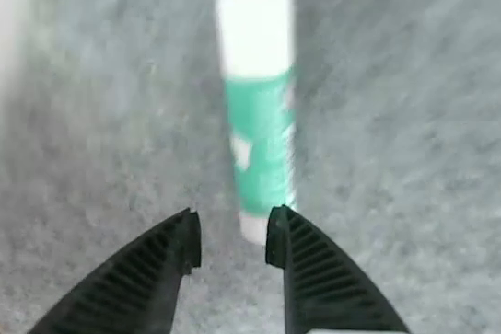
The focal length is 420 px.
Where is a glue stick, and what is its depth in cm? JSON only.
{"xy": [257, 107], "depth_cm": 12.0}
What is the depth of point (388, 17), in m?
0.114
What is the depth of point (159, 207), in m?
0.157
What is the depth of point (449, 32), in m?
0.114
